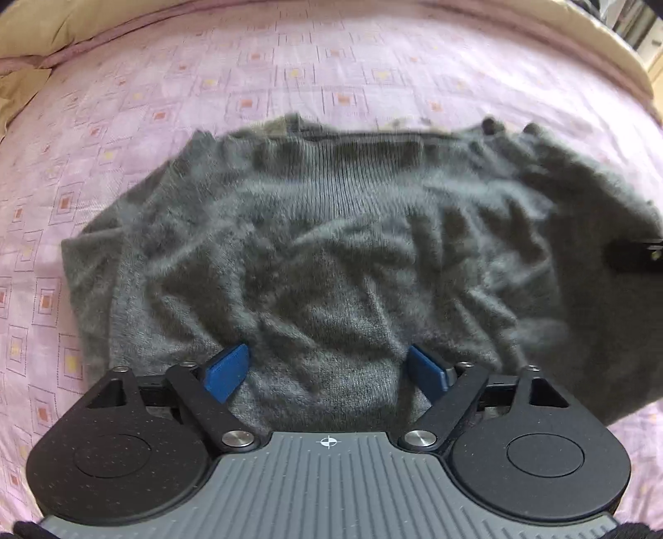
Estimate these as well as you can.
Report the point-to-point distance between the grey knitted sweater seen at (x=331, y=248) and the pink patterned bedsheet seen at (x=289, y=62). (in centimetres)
21.9
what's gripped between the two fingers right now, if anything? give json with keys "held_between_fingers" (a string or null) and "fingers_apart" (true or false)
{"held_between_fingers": null, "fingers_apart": true}
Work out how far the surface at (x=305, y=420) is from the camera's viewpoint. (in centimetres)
13.8
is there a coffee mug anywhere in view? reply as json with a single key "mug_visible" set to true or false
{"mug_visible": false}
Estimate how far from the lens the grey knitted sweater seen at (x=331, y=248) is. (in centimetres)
16.4
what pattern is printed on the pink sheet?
small nested squares
